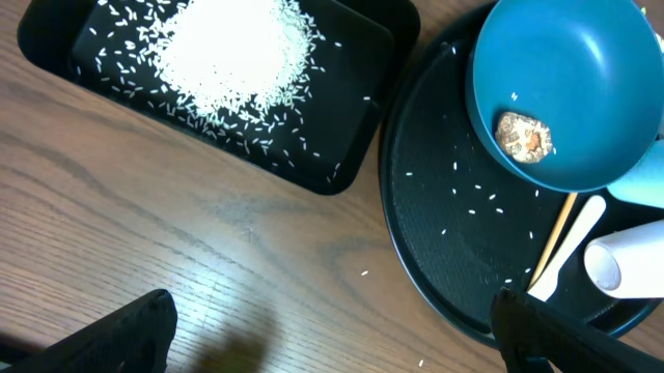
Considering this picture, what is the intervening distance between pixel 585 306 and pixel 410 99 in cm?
28.7

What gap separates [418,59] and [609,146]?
0.691ft

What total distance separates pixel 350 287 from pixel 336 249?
0.128 ft

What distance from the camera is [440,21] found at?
33.4 cm

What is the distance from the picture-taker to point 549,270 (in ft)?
1.127

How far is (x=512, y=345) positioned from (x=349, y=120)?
25.6 cm

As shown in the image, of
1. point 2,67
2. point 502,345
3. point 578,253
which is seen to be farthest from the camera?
point 578,253

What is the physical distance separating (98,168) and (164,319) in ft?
0.842

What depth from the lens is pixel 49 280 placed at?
11.02 inches

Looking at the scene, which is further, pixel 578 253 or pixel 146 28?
pixel 578 253

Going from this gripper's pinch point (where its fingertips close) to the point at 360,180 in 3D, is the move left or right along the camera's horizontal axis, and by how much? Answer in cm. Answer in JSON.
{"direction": "right", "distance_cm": 2.5}

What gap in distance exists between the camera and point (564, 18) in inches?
13.28

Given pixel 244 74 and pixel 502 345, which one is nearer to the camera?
pixel 502 345

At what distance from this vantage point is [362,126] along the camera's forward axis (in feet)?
1.046

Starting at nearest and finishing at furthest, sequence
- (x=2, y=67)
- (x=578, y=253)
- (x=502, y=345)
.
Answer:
(x=502, y=345) < (x=2, y=67) < (x=578, y=253)

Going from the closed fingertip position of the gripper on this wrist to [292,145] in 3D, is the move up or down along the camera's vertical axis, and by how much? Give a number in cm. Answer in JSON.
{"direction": "up", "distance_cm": 7.2}

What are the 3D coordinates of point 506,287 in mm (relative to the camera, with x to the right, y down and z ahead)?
(174, 102, 340)

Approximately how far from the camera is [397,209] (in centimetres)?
32.2

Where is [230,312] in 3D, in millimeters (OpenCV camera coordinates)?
(-94, 113, 302)

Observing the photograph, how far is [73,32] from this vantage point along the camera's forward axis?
27.6 cm

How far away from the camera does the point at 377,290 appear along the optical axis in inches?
12.70

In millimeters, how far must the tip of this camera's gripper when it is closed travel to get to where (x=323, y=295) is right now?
230

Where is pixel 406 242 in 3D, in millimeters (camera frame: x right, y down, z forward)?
(68, 54, 323)

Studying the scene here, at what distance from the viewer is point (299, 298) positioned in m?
0.312

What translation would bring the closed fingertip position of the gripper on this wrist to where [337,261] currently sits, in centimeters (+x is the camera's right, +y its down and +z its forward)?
(0.3, 3.7, 22.2)

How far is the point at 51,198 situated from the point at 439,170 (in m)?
0.345

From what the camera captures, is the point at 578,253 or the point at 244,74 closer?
the point at 244,74
